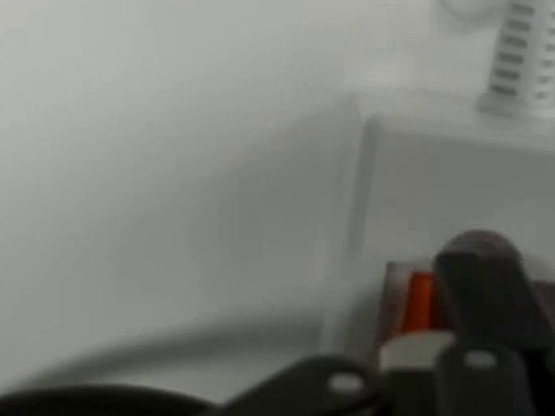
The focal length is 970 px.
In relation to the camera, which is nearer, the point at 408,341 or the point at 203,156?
the point at 408,341

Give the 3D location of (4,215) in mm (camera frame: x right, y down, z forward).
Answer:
(-59, 2, 214)

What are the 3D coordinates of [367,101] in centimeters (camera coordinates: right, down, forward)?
(1.8, -2.1, 19.0)

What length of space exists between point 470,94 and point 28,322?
0.360ft

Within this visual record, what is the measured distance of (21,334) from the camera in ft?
0.726

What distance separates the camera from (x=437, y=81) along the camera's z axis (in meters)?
0.201

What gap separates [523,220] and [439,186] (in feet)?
0.054

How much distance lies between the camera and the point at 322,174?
0.208 meters

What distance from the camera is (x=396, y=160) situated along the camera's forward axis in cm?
16.9

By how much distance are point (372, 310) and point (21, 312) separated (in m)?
0.087

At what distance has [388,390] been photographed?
12.7 cm

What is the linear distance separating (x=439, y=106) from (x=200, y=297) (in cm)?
7.0

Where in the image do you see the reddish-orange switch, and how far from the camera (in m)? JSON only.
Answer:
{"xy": [420, 304], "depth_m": 0.172}

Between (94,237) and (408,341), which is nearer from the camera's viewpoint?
(408,341)

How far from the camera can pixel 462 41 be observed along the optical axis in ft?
0.650

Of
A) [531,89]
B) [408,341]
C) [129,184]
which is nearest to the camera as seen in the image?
[408,341]

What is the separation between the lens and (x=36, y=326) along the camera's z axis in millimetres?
221

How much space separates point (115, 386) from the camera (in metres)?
0.223
